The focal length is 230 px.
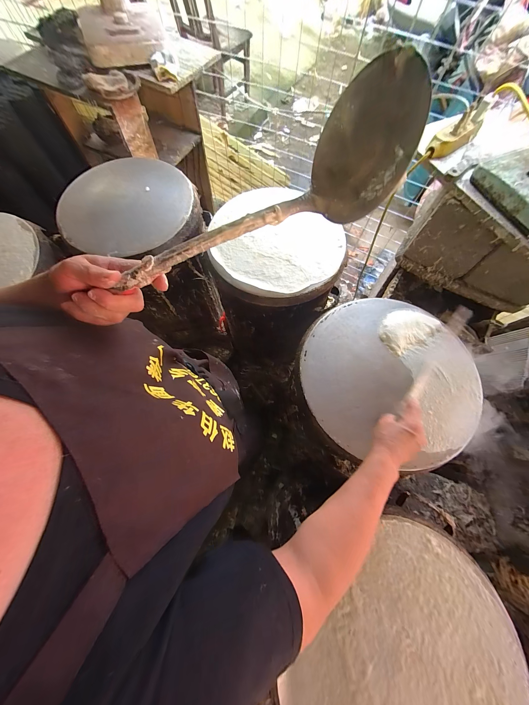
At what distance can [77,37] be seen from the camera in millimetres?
751

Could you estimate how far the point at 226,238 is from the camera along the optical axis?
21.4cm

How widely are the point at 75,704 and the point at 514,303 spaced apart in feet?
3.38

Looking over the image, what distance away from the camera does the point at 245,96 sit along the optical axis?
1971 mm

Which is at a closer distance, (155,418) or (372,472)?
(155,418)

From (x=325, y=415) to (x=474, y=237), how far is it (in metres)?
0.61

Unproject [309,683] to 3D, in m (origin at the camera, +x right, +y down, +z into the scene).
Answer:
(0.066, 0.490, 0.339)

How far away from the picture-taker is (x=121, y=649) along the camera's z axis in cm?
13.0

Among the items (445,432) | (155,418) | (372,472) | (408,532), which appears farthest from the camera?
(445,432)

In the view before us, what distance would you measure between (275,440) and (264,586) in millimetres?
1078

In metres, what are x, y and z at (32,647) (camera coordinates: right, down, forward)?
(-0.117, 0.148, 0.115)

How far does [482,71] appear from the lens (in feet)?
3.42

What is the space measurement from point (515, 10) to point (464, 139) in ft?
3.34

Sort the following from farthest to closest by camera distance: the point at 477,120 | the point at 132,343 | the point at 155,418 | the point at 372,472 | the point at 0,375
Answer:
1. the point at 477,120
2. the point at 372,472
3. the point at 132,343
4. the point at 155,418
5. the point at 0,375

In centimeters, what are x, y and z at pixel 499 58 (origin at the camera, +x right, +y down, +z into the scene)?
(103.8, -129.7, 101.1)

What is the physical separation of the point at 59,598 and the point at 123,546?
0.117ft

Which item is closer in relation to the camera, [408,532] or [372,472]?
[372,472]

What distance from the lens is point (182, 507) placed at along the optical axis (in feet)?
0.68

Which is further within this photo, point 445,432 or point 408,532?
point 445,432

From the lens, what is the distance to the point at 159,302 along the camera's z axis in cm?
80.2

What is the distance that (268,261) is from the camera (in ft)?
1.95

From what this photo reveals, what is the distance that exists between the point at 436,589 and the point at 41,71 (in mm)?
1628

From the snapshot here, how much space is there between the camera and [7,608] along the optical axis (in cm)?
11.5
